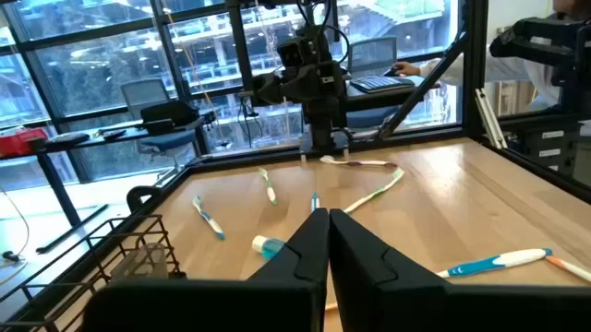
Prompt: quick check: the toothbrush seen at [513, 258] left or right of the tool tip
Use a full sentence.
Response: To reach the toothbrush seen at [513, 258], the hand has to go right.

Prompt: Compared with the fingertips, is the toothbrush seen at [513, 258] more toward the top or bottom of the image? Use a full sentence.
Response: The toothbrush seen at [513, 258] is closer to the bottom edge than the fingertips.

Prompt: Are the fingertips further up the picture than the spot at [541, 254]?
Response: Yes.

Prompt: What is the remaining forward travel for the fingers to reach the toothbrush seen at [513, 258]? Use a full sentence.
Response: The remaining forward travel before the fingers are even with the toothbrush seen at [513, 258] is 176mm.

